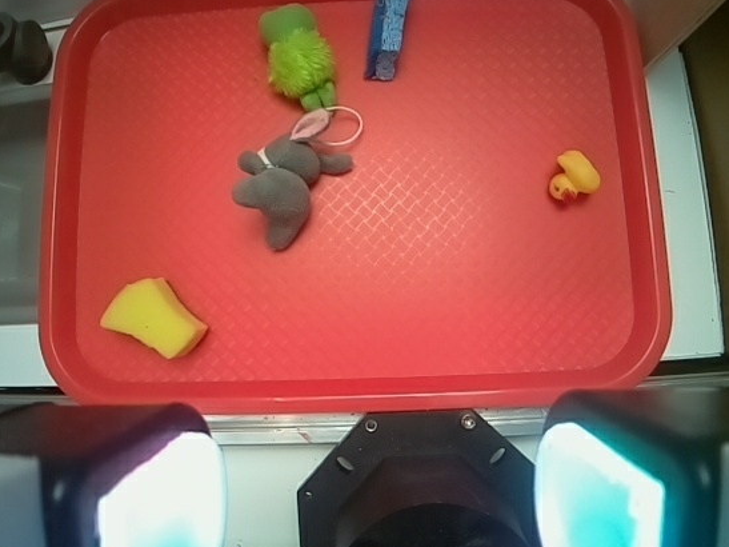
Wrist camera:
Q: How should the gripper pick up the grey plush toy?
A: Close gently around the middle of its soft body and lift it slowly.
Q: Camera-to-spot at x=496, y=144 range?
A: 30 centimeters
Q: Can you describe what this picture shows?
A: A robot gripper's camera looks down at a red tray holding a few small toys, a blue block and a yellow sponge.
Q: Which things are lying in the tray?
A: Grey plush toy, fuzzy green toy, blue block, yellow duck, yellow sponge.
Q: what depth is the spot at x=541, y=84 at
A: 31 centimeters
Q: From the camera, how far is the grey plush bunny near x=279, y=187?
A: 27 centimeters
